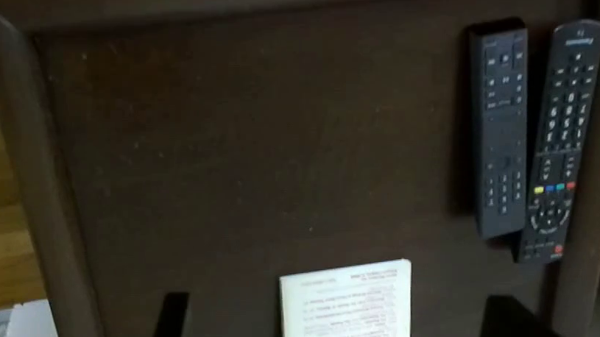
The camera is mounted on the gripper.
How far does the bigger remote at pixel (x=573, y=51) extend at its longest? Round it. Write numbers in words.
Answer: twenty-one centimetres
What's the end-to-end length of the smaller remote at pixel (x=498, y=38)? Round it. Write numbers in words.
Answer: eighteen centimetres
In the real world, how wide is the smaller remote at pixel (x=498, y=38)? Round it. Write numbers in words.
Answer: five centimetres
